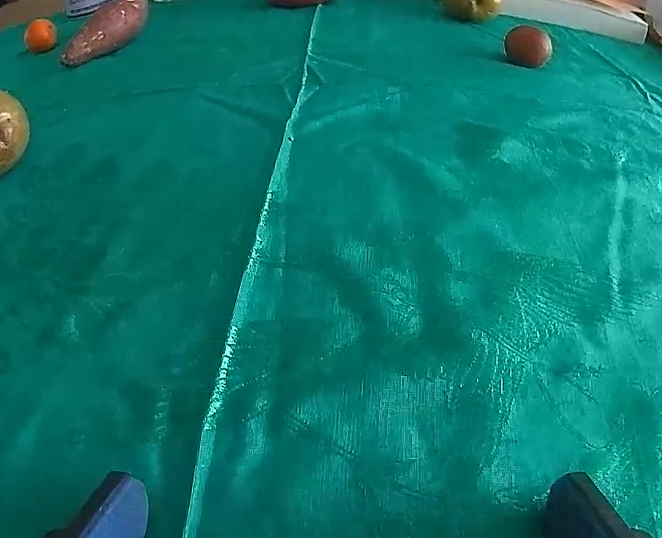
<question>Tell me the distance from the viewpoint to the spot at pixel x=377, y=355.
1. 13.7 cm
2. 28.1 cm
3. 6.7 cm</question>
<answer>1</answer>
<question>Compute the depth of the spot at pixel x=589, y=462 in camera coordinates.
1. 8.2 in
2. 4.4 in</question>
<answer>2</answer>
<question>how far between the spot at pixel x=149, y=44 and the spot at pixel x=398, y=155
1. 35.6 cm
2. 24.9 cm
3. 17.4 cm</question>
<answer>2</answer>
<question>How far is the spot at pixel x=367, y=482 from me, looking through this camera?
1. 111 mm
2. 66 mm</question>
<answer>1</answer>
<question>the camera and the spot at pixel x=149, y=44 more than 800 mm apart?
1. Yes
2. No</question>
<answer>2</answer>
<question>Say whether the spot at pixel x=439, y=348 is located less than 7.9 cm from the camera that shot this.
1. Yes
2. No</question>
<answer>2</answer>
